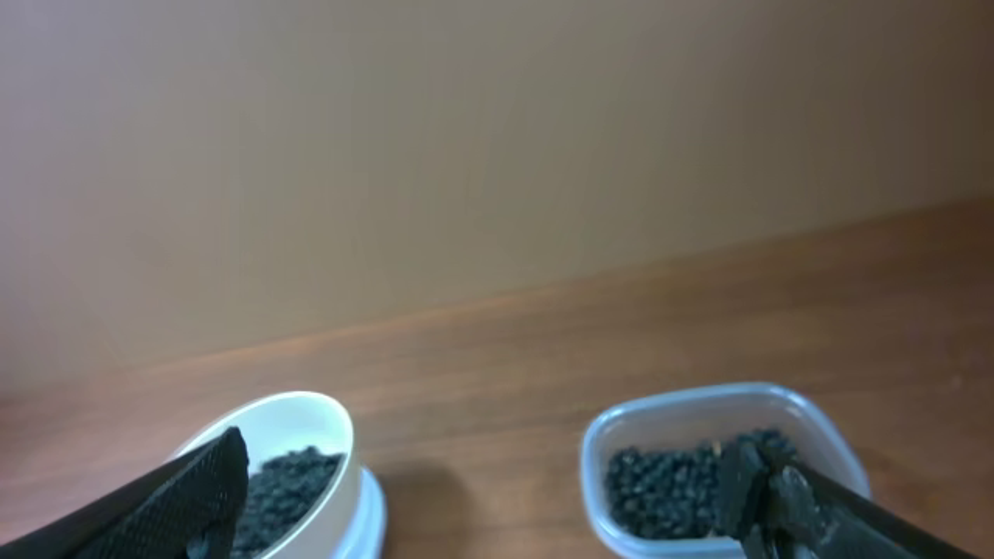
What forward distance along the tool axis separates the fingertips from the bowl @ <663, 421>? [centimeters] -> 22.2 cm
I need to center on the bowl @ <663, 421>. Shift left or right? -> Right
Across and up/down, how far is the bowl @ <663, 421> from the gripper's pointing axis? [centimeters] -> Right by 12.5 cm, down by 17.9 cm
